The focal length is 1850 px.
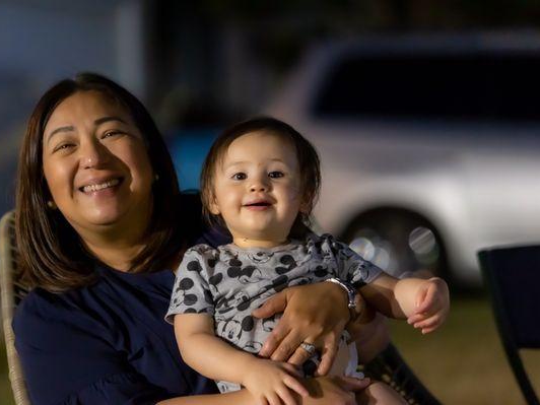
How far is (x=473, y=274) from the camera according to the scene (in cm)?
1158

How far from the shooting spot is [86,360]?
3843 millimetres

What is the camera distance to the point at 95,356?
386 cm

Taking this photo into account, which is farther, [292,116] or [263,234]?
[292,116]

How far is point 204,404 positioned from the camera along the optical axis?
3656mm

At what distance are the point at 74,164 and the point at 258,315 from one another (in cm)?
65

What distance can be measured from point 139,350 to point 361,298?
489 mm

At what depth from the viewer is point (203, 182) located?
398 centimetres

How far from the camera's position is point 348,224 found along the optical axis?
11547mm

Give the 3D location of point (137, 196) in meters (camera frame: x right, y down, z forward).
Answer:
(-0.30, -0.01, 4.13)

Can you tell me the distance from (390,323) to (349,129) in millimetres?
1779

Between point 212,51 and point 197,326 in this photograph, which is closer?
point 197,326

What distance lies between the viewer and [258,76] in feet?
74.0

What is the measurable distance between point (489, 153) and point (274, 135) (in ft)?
24.5

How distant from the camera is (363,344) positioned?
166 inches

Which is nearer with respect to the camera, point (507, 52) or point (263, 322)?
point (263, 322)

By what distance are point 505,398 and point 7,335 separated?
4078 mm

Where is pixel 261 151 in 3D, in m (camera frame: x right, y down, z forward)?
(-0.02, -0.10, 3.79)

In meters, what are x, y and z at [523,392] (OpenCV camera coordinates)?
(0.64, 0.48, 4.67)

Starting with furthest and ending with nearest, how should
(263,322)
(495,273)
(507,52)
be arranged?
(507,52)
(495,273)
(263,322)

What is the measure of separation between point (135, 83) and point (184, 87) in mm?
4881

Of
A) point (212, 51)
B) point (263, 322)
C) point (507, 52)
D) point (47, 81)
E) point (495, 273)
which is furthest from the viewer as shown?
point (212, 51)

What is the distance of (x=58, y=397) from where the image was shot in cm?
380
